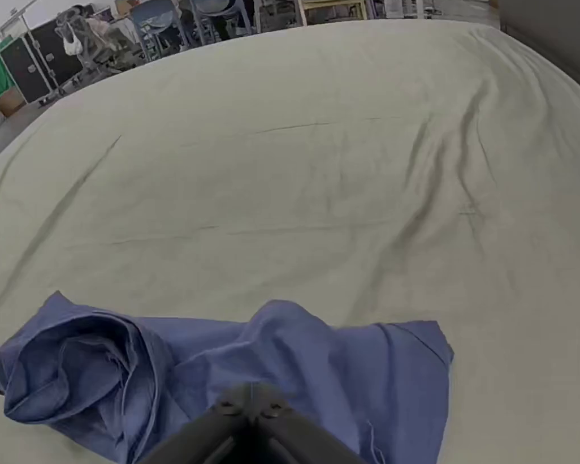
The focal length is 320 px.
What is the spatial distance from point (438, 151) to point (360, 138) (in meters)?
0.111

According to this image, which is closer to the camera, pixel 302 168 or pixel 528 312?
pixel 528 312

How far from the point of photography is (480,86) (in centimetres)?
52.0

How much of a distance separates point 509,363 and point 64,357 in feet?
1.137

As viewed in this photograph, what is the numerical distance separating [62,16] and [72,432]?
4.406m

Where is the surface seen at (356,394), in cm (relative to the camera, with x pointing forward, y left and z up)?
(17.5, -4.2, -9.5)

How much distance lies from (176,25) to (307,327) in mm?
3649

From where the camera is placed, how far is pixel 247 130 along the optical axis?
51.5 cm

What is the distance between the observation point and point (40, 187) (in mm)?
566

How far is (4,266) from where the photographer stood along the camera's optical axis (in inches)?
15.64

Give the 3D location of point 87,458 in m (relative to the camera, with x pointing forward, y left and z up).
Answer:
(0.193, 0.171, -0.195)

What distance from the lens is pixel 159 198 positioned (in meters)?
0.429

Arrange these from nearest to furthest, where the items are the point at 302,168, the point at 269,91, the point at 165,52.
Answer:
1. the point at 302,168
2. the point at 269,91
3. the point at 165,52

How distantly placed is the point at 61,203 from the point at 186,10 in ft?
10.903

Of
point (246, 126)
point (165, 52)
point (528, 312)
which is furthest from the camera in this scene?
point (165, 52)

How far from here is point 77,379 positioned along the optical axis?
18.6 centimetres

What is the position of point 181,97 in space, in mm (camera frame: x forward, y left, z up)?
(714, 257, 332)

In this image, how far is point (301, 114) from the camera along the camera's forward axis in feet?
1.717

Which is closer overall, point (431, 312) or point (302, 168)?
point (431, 312)

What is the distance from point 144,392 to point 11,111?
8500 millimetres

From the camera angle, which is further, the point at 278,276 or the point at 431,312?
the point at 278,276

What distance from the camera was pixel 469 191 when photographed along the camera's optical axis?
13.33 inches

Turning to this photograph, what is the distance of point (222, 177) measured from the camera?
431 millimetres
